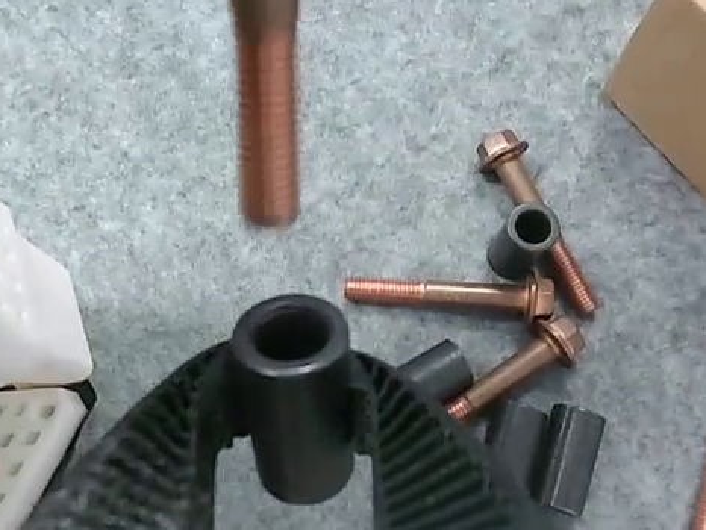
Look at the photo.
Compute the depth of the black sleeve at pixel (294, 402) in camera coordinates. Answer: I'd say 117 millimetres.
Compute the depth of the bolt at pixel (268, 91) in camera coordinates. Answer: I'd say 107 millimetres.
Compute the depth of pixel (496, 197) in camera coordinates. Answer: I'd say 264 millimetres.
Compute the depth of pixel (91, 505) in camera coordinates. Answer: I'd say 91 millimetres.
